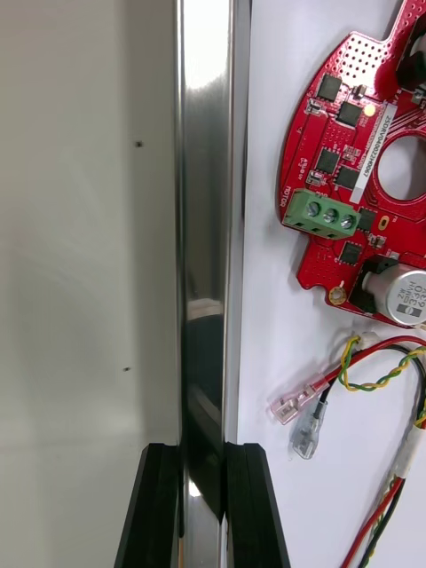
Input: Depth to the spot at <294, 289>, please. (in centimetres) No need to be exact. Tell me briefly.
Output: It's about 15cm away.
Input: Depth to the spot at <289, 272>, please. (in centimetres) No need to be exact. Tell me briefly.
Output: It's about 15cm away.
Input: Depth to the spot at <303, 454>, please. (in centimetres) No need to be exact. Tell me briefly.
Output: It's about 17cm away.
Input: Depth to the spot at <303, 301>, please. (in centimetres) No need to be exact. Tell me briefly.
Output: It's about 15cm away.
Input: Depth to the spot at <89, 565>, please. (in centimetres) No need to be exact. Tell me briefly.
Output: It's about 19cm away.
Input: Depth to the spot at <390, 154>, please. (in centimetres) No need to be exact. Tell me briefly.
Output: It's about 14cm away.
